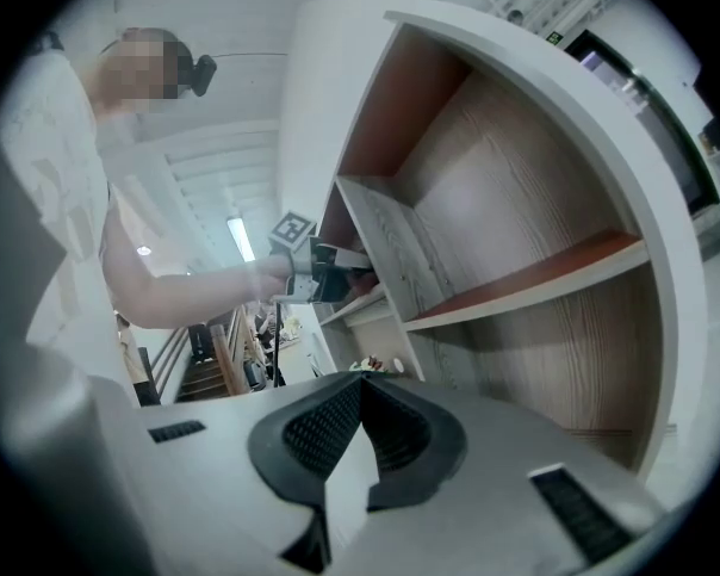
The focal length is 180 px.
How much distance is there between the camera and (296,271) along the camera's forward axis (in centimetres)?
26.9

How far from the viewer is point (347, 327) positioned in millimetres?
855

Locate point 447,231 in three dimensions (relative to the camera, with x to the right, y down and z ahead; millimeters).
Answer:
(150, -95, 280)

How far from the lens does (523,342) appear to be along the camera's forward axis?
0.683 ft

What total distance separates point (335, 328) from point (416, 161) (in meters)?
0.733

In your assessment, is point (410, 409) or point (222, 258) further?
point (222, 258)

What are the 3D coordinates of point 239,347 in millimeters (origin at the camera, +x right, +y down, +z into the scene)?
(-2316, 1161, 3000)

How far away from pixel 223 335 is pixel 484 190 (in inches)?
118.72

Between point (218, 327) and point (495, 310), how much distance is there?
2.997 m

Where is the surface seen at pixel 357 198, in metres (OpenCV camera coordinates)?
(-0.005, -0.152, 0.286)

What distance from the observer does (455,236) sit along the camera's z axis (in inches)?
10.63

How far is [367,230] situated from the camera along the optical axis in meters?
0.272

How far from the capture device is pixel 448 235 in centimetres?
28.1

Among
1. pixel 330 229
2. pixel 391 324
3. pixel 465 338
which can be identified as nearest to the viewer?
pixel 465 338

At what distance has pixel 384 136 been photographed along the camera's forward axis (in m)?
0.233

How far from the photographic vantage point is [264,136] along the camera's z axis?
131.4 cm

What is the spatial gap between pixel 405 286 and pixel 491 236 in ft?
0.484

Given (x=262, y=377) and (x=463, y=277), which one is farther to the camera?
(x=262, y=377)

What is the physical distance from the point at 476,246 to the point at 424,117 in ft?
0.735

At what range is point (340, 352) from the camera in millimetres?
813

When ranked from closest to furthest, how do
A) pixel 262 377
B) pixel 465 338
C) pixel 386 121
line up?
pixel 386 121 → pixel 465 338 → pixel 262 377

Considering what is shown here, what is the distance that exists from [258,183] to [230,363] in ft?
7.981

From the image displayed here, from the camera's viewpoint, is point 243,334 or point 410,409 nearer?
point 410,409
